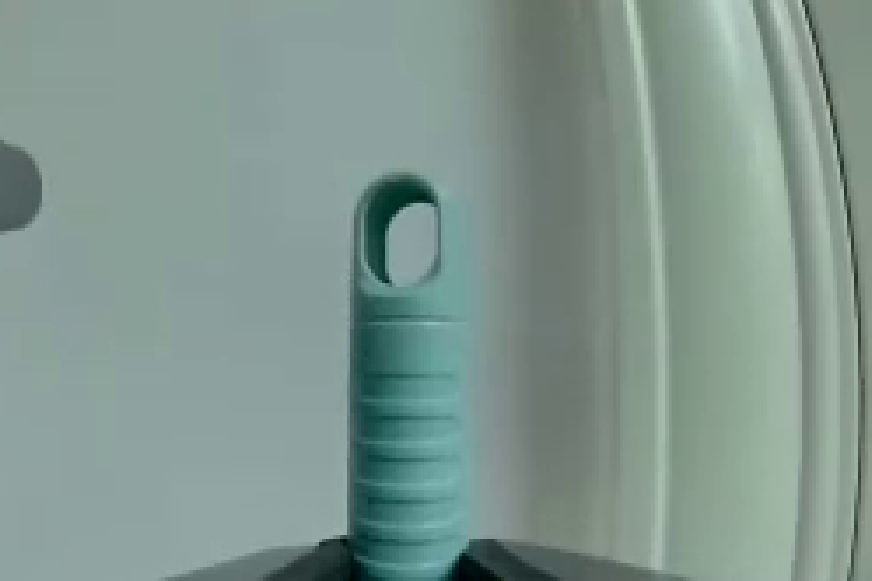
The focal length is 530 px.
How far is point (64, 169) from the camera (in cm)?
48.2
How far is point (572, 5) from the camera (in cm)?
26.7
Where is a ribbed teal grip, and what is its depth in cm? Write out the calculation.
Location: (407, 432)
Edges: (351, 434), (467, 434)
Apparent span = 467 - 351 = 116 px
Real span ~ 2.2 cm
Depth = focal length * real span / apparent span = 530 * 2.2 / 116 = 10.1 cm
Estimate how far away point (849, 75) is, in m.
0.201
